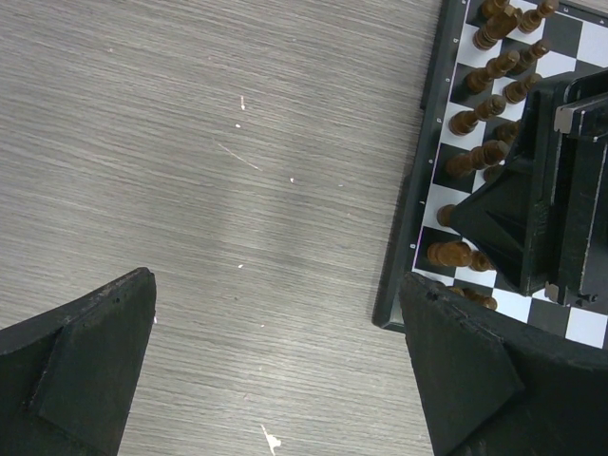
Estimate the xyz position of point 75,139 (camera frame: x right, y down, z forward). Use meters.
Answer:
(-0.160, -0.062, 0.278)

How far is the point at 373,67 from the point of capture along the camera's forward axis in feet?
1.044

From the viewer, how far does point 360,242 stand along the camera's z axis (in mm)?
309

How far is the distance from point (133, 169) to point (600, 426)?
286 mm

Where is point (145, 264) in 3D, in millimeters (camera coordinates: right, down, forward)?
(-111, 26, 282)

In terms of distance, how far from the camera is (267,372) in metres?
0.292

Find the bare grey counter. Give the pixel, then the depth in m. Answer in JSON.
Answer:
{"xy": [117, 142], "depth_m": 0.283}

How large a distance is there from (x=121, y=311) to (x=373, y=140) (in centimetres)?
24.3

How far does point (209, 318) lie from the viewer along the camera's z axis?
28.7cm

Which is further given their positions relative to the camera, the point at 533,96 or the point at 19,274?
the point at 19,274

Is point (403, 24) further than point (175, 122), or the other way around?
point (403, 24)

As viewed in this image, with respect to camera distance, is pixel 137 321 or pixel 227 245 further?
pixel 227 245

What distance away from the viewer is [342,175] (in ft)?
1.014

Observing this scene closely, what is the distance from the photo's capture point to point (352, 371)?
302mm

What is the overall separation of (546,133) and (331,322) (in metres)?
0.188

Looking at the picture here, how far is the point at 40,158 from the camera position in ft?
0.898

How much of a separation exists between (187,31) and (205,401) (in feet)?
0.874

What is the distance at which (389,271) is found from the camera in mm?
303
